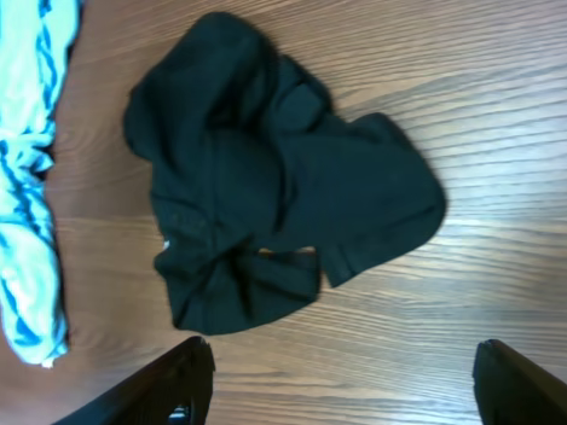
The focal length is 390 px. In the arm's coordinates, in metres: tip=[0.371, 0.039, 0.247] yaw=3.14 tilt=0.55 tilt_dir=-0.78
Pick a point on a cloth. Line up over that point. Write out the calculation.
Cloth: at (282, 180)
Spot straight below the gripper: (465, 242)
Gap right in the image ≈ -0.165 m
Gap up in the image ≈ 0.053 m
Image right, in the arm's axes = (cos(yaw), sin(yaw)) = (cos(3.14), sin(3.14)) = (-1.000, 0.002)
Image up, in the arm's axes = (-sin(yaw), cos(yaw)) = (-0.002, -1.000)
Move = gap right × image right + gap up × image up = -0.165 × (-1.000, 0.002) + 0.053 × (-0.002, -1.000) = (0.165, -0.053) m
New position = tip + move = (0.371, 0.039) + (0.165, -0.053) = (0.536, -0.014) m
Distance to move = √(0.165² + (-0.053)²) = 0.173 m
Lined up before moving (within 0.02 m)? 0.173 ≥ 0.02, so no
